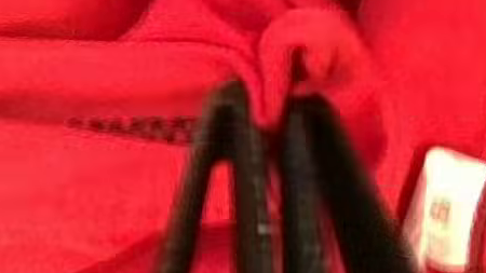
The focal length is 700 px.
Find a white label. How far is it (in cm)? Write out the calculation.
Position in the image: (446, 210)
Edges: (431, 268), (457, 152)
Size in pixels = sqrt((457 - 431)^2 + (268 - 152)^2) = 119 px
True size: about 2.7 cm
Distance from the camera = focal length * true size / size in pixels = 700 * 2.7 / 119 = 15.9 cm
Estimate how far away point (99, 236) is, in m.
0.138
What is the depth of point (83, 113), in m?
0.139
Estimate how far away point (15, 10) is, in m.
0.134
